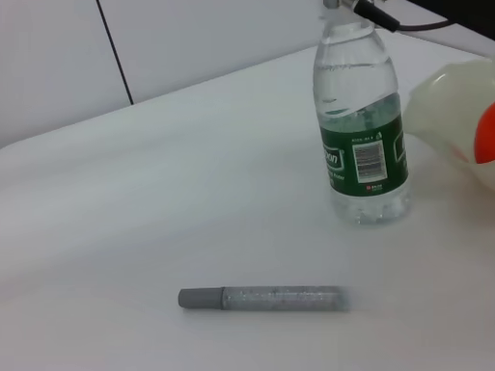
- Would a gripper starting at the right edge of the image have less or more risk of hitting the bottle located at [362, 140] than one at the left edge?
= more
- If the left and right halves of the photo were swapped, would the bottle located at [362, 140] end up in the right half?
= no
